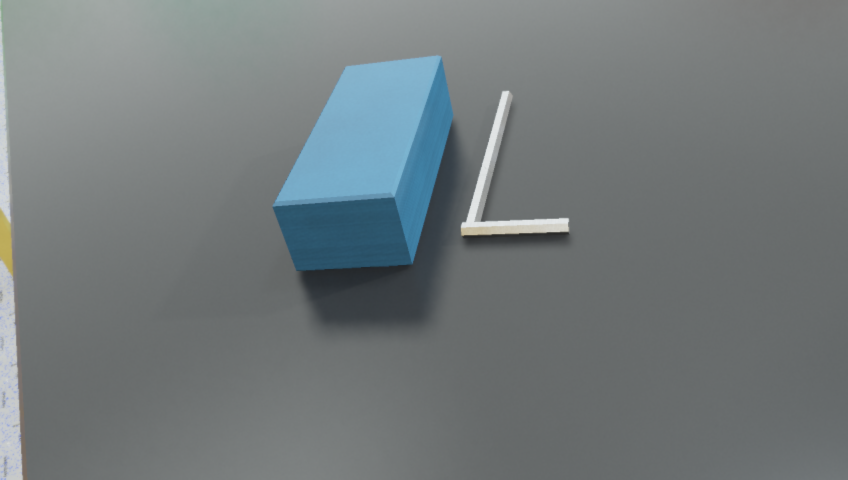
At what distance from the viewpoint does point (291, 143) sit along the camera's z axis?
30.1 cm

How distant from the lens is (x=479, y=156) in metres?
0.268

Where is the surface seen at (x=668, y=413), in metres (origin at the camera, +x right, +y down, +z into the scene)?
(0.050, 0.035, 0.172)

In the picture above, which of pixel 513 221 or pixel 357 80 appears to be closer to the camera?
pixel 513 221

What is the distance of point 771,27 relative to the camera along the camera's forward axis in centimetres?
29.8

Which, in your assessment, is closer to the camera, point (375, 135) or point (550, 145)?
point (375, 135)

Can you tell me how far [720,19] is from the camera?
31.1 centimetres

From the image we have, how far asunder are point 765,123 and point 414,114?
0.342 ft

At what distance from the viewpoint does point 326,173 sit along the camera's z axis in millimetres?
230

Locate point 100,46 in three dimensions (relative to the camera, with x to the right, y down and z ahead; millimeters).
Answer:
(-165, -99, 429)

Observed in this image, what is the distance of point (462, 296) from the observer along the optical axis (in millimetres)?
215

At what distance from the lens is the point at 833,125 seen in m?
0.242

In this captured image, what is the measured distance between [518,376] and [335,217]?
0.219 ft

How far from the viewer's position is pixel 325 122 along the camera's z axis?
0.255 m

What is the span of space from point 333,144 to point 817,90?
14.9cm

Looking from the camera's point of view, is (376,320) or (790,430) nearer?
(790,430)

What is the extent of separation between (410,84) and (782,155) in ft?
0.365
